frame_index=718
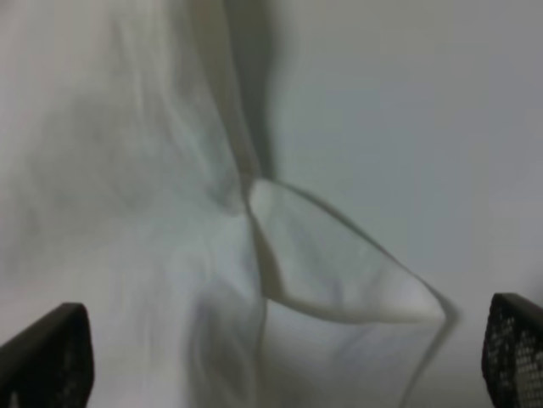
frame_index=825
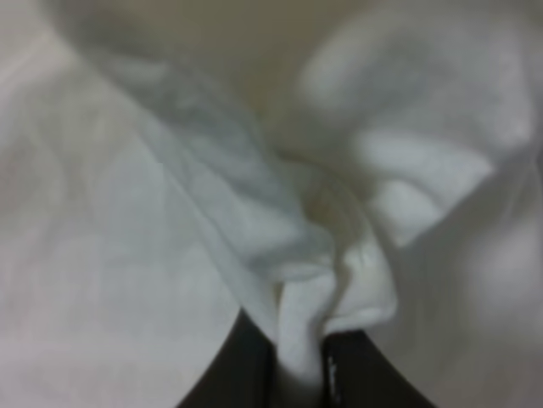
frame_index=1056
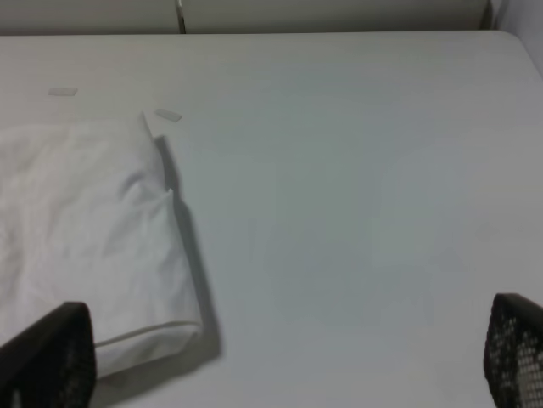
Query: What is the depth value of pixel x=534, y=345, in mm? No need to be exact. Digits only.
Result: 100
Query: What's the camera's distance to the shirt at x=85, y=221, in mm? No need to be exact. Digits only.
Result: 417
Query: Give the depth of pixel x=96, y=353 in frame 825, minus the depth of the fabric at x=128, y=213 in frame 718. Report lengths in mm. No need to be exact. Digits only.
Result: -68
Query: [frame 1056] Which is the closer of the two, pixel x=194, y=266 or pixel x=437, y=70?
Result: pixel x=194, y=266
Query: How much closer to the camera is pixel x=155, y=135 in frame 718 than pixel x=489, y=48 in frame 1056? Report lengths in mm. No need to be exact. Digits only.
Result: 462
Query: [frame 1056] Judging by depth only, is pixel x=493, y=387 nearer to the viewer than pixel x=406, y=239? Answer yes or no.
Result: yes
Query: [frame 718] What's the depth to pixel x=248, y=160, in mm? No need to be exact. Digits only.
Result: 177
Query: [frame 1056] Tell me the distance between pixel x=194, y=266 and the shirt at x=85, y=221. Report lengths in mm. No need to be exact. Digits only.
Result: 95
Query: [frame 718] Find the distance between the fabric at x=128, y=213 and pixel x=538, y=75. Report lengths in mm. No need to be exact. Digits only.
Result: 150
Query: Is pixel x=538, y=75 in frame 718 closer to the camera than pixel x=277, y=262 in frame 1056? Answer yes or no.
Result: yes
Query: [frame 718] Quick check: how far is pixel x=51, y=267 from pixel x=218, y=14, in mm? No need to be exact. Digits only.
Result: 103
